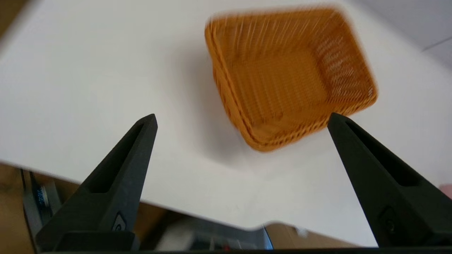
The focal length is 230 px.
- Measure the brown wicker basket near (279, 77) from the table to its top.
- 81mm.
